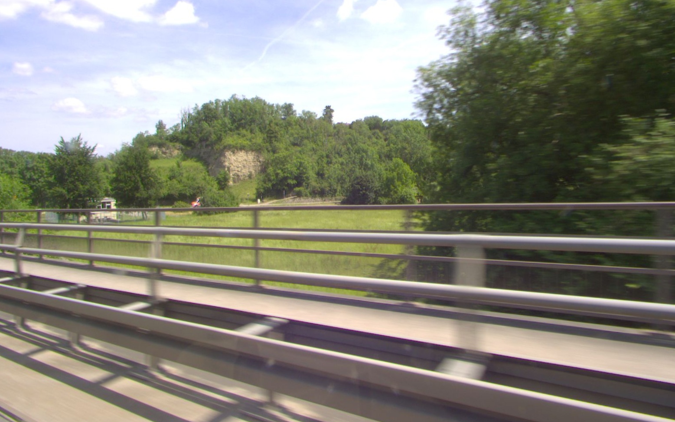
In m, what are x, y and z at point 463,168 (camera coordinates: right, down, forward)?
(4.10, -1.34, 13.91)

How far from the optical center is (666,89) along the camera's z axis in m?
8.48

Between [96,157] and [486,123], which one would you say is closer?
[486,123]

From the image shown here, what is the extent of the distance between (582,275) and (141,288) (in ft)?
26.8

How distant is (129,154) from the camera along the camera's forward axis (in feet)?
239

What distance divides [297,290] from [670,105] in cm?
1962

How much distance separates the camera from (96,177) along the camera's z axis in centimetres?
6671

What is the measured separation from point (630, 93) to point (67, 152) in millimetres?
74111

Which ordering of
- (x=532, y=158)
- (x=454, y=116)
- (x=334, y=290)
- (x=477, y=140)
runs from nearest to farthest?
(x=532, y=158) < (x=477, y=140) < (x=454, y=116) < (x=334, y=290)

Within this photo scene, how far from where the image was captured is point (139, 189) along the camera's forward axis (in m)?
73.7

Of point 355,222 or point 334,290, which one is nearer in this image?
point 334,290

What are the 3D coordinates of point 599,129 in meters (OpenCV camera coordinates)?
(5.94, -1.77, 9.68)

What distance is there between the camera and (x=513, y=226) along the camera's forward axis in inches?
399

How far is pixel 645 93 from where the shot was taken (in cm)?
1012

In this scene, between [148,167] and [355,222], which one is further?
[148,167]

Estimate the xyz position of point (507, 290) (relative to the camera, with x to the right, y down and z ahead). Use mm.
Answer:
(3894, 1766, 9815)

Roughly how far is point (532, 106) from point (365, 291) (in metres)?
15.1

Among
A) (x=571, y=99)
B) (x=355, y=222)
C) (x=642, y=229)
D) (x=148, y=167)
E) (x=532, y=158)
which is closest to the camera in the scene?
(x=642, y=229)

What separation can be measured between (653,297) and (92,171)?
7519 centimetres

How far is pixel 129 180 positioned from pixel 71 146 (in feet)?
34.6

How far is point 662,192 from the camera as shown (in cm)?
754

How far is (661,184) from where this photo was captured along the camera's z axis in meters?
7.60

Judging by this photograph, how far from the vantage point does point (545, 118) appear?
1020 centimetres
